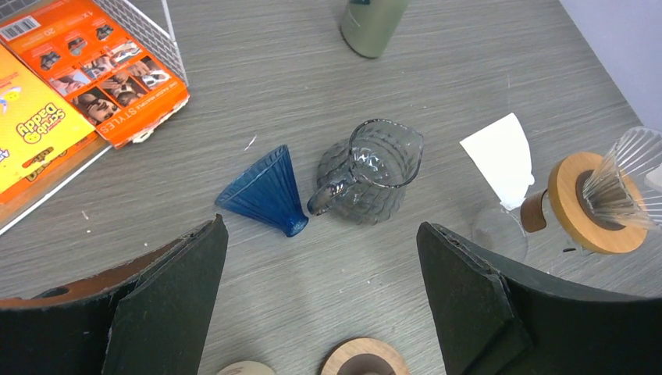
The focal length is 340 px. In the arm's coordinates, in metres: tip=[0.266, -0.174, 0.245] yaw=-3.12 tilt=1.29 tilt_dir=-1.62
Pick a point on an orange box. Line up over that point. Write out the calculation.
Orange box: at (34, 126)
Where the gripper would land: (276, 290)
Offset right in the picture ≈ -0.234 m
Offset up in the picture ≈ 0.132 m
Picture right, in the arm's axes = (cos(yaw), sin(yaw)) = (cos(-3.12), sin(-3.12)) = (-1.000, -0.022)
Picture up, in the arm's axes = (-sin(yaw), cos(yaw)) = (0.022, -1.000)
Move = offset right × picture right + offset up × picture up = -0.234 × (-1.000, -0.022) + 0.132 × (0.022, -1.000) = (0.237, -0.127) m
Goal = tip + move = (0.266, -0.174) + (0.237, -0.127) = (0.503, -0.301) m
Distance to move = √(0.237² + (-0.127)²) = 0.269 m
Lined up to begin with (within 0.02 m)? 0.269 ≥ 0.02, so no
